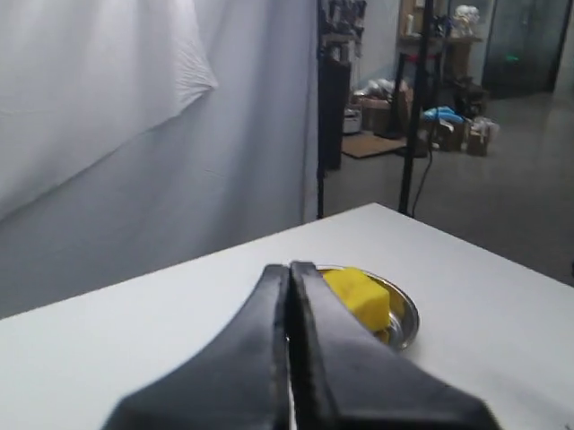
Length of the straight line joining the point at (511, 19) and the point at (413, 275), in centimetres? approximately 529.6 centimetres
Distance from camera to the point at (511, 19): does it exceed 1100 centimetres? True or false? false
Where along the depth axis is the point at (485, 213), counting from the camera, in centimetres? approximately 292.1 centimetres
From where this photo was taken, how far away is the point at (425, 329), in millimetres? approximately 699 millimetres
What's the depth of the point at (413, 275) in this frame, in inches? approximately 33.3 inches
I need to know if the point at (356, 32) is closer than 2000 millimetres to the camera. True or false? false
